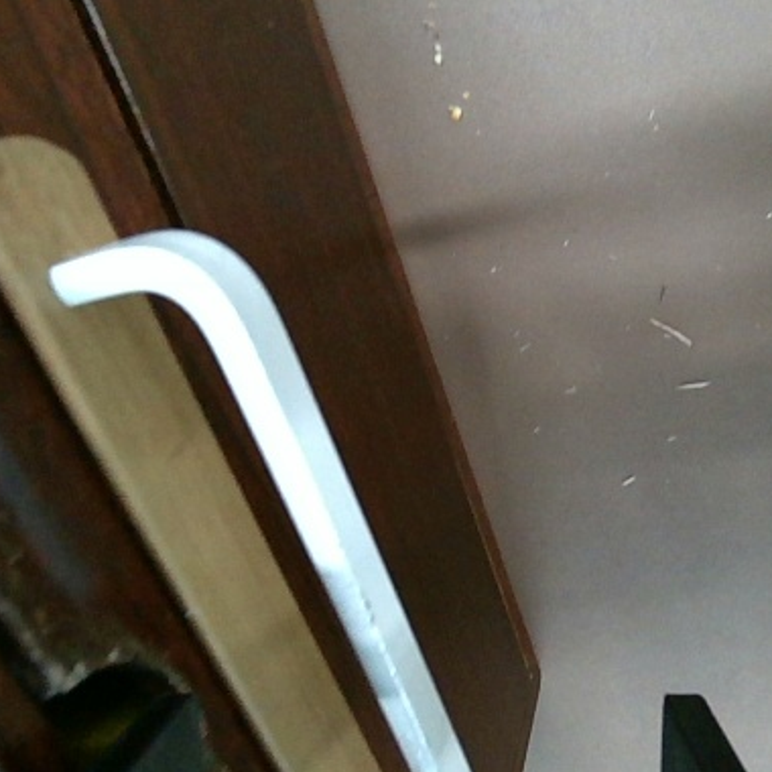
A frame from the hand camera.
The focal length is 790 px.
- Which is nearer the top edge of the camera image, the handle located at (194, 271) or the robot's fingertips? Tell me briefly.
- The handle located at (194, 271) is closer to the top edge than the robot's fingertips.
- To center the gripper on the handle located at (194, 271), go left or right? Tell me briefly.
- From the hand's current position, the handle located at (194, 271) is to the left.
